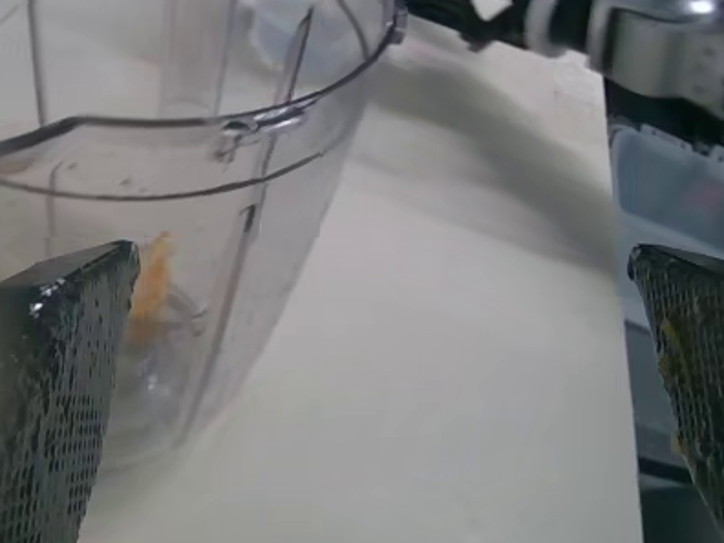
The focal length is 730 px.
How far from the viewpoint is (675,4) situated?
377 mm

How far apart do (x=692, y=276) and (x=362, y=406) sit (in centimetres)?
21.9

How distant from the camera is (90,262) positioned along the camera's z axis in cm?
8.4

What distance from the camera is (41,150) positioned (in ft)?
0.348

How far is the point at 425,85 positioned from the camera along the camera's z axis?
463mm

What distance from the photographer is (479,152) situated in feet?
1.418

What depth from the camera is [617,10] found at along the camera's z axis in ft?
1.271

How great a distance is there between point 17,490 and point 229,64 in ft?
0.612

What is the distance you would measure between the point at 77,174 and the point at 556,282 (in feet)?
0.991

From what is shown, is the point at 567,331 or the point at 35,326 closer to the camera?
the point at 35,326

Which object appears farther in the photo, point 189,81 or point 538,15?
point 538,15

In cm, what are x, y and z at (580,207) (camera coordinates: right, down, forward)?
(12.6, -3.8, 42.5)

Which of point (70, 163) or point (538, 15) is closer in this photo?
point (70, 163)

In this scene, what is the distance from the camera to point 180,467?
0.261 metres

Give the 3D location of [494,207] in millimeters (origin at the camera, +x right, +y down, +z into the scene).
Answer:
(73, -36, 402)

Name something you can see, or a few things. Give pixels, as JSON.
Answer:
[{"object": "jar", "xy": [85, 99]}]

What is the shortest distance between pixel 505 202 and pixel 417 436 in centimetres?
16.5

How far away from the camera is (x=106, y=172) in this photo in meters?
0.116
